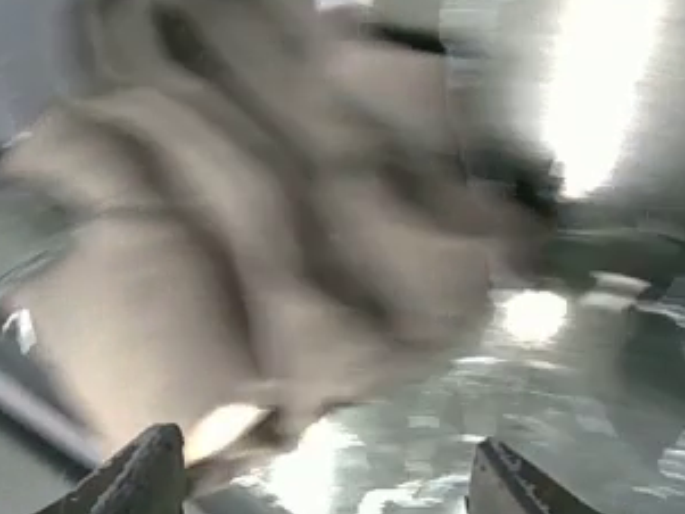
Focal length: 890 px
Less than 4.1in between the lens and the spot at (x=230, y=205)? (yes/no)

no

Find the distance between the spot at (x=608, y=299) and the camera. Give it in inches.

6.3

Compute the depth of the spot at (x=128, y=394) in camera coordinates. Give it in inches.

7.4

Please report how much more distance separates the camera from the spot at (x=124, y=201) than from the spot at (x=262, y=226). Give it in inches.

1.1

Looking at this photo, what's the depth of the spot at (x=390, y=189)? Give it in inches.

6.1

